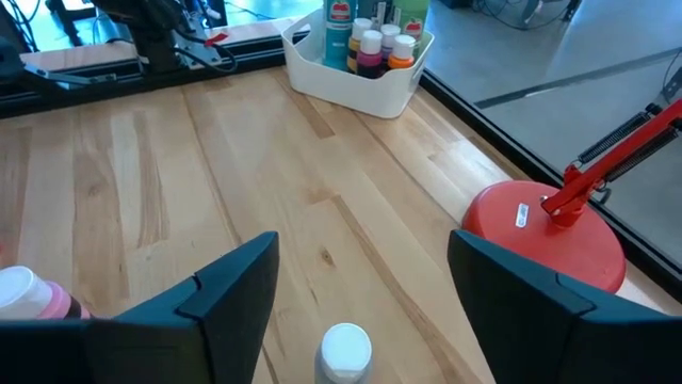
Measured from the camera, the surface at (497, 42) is 2.71 m away.
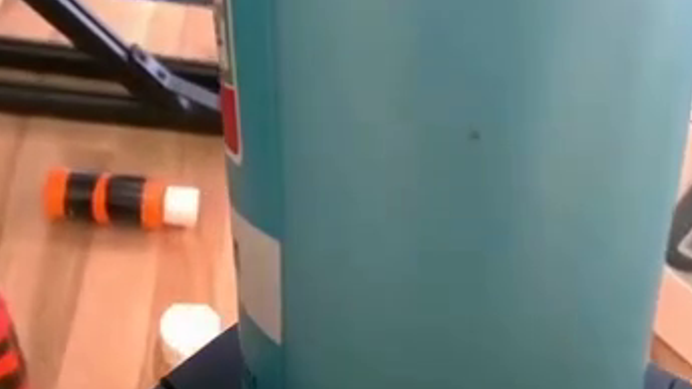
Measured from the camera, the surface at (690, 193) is 0.50 m away.
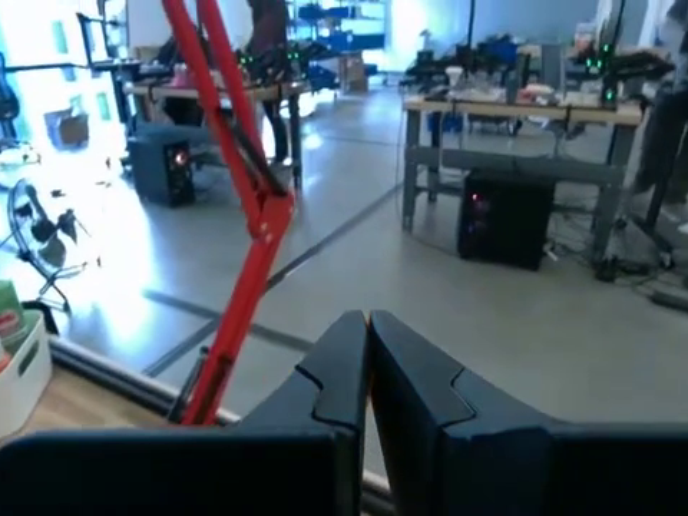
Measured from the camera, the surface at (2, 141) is 4.14 m away.
